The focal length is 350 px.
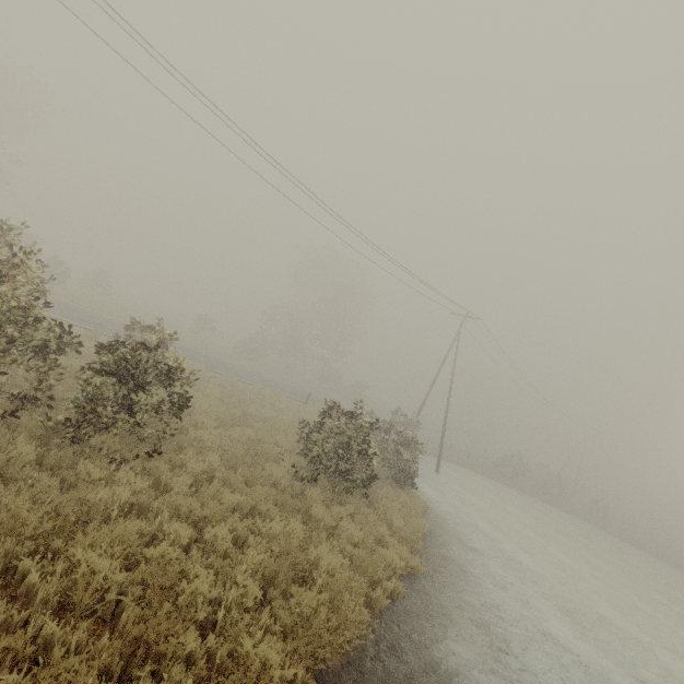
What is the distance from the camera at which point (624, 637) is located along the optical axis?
11385mm

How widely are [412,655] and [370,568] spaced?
56.0 inches

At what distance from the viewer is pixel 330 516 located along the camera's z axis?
854 cm

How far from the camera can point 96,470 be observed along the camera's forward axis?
5.87 m

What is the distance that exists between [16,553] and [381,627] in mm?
5551

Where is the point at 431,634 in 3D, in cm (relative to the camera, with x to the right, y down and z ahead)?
(168, 555, 665)

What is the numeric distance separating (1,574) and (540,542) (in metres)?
23.0

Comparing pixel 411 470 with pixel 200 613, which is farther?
pixel 411 470

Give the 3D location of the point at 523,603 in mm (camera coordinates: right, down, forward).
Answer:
(5223, 7546, 10084)

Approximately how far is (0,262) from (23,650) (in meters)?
6.40

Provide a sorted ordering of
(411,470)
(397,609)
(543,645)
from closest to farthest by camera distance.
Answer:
(397,609), (543,645), (411,470)

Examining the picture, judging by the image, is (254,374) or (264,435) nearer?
(264,435)

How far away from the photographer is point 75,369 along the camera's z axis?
10731 millimetres

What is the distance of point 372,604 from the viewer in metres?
6.62

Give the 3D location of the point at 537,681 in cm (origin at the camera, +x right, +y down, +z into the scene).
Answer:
(379, 662, 684)

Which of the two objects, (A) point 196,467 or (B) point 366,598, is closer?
(B) point 366,598

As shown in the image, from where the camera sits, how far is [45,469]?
6.01 m

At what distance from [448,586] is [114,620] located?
25.5 feet

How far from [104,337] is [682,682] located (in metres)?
25.6

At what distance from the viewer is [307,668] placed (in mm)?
4679

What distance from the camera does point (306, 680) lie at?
429 centimetres

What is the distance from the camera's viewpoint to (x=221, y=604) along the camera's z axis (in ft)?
15.7

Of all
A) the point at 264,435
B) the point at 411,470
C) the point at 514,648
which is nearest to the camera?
the point at 514,648
